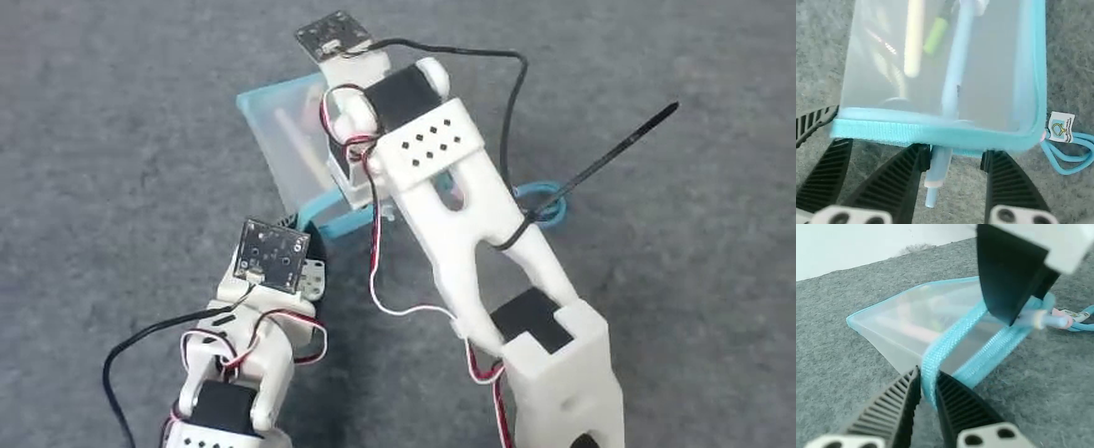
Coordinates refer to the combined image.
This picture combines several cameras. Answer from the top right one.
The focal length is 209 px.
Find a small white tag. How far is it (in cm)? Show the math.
Position in the image: (1060, 127)
Endpoints: (1059, 141), (1062, 112)
Span in the image = √((1062 − 1059)² + (141 − 112)²) = 29 px
True span ≈ 3.1 cm
Distance from the camera = focal length × true span ÷ span in the image = 209 × 3.1 ÷ 29 = 22.3 cm
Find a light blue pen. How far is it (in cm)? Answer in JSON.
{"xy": [938, 172], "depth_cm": 13.0}
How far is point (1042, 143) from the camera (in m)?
0.23
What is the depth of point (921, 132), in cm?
11.6
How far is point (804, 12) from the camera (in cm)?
19.8
